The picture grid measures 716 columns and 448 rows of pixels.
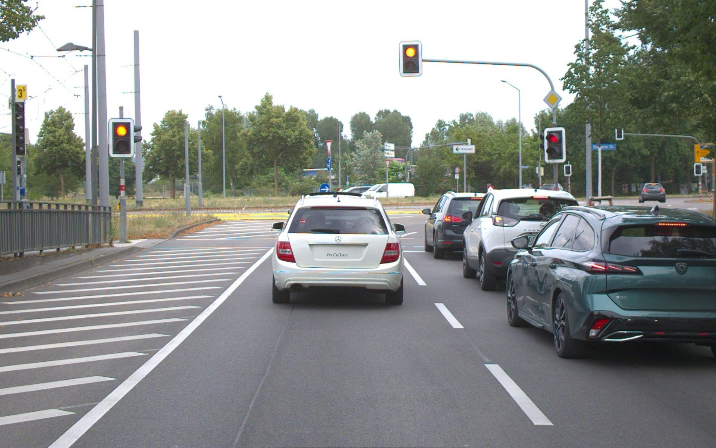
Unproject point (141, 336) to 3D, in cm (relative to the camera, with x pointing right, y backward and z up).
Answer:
(-225, -1340, -122)

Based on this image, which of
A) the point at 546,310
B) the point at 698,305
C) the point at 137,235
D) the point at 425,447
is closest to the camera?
the point at 425,447

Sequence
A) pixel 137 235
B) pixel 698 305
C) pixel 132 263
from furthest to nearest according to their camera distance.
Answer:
1. pixel 137 235
2. pixel 132 263
3. pixel 698 305

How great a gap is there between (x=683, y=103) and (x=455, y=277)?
22.1m

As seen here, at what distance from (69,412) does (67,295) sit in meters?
9.28

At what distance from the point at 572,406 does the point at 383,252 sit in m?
7.12

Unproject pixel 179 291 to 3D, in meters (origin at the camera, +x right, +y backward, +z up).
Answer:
(-2.63, -18.99, -1.06)

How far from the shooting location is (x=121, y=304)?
1681cm

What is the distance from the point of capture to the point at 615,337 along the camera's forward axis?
1121 centimetres

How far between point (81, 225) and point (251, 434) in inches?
717

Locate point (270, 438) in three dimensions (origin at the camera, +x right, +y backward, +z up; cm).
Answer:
(-54, -804, -137)

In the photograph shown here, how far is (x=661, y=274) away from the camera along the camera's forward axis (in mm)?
11165

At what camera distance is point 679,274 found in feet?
36.7

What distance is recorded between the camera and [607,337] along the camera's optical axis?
11.3m

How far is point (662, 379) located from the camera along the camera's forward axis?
1090 cm

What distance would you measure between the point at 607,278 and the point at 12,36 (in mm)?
11090

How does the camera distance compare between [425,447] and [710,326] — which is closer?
[425,447]

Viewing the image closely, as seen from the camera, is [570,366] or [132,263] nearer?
[570,366]

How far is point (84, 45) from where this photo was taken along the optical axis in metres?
29.0

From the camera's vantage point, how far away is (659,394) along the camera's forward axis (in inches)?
397

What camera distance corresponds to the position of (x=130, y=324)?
564 inches

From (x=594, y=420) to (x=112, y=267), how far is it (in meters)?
16.2
